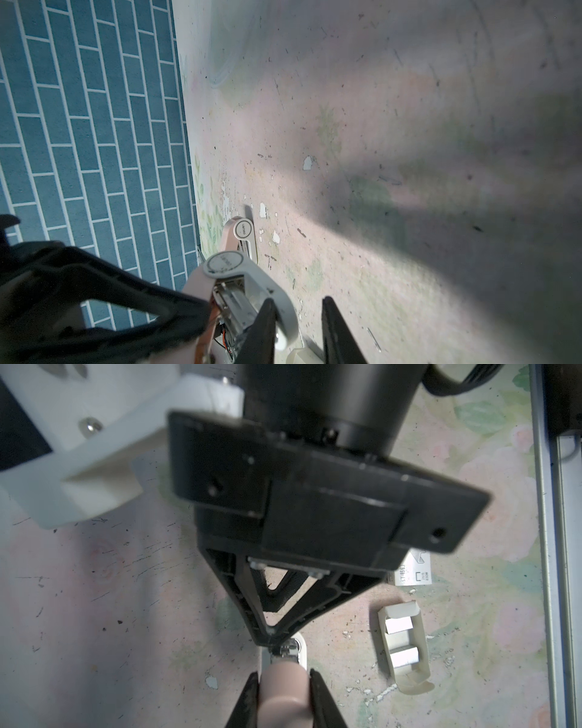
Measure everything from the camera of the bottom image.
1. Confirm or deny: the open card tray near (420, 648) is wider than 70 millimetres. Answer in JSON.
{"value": false}
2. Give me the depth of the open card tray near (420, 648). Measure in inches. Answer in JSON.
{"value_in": 7.0}
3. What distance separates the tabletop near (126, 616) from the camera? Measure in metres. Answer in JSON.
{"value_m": 0.181}
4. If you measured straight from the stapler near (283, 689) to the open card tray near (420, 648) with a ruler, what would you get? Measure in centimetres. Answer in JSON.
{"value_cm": 16.0}
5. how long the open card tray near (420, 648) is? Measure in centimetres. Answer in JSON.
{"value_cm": 7.5}
